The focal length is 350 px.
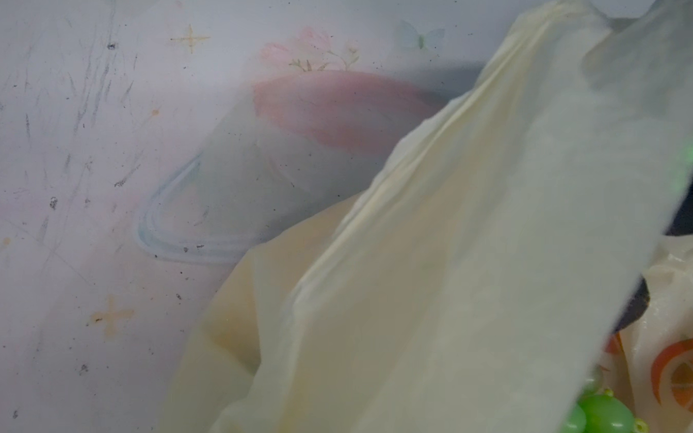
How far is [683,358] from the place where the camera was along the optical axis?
0.192m

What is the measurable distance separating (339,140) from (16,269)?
8.68 inches

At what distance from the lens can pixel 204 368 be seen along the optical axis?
0.175 metres

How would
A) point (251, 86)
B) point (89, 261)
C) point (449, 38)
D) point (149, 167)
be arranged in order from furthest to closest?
point (449, 38), point (251, 86), point (149, 167), point (89, 261)

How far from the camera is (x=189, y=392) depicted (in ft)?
0.553

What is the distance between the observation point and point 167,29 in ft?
0.932

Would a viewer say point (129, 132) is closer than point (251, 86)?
Yes

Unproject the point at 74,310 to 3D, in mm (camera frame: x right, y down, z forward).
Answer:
(-156, 50, 176)

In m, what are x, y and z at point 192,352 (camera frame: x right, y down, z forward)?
(-0.086, 0.072, 0.178)

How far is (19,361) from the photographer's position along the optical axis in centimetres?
15.9

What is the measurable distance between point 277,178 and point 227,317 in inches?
3.78

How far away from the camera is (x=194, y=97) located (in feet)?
0.846

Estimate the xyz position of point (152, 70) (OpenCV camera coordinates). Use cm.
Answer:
(-14.9, -10.2, 26.2)

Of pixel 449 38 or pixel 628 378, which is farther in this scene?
pixel 449 38

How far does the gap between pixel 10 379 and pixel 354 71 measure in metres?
0.298

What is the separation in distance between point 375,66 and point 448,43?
0.246ft

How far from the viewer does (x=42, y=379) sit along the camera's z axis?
15.7cm

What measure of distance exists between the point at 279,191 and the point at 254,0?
0.180 metres

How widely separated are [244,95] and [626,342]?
0.284 m

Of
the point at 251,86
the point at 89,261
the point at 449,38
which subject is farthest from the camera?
the point at 449,38

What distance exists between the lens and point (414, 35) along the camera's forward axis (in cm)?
33.1

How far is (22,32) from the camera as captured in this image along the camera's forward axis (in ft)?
0.843

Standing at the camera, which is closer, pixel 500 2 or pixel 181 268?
pixel 181 268
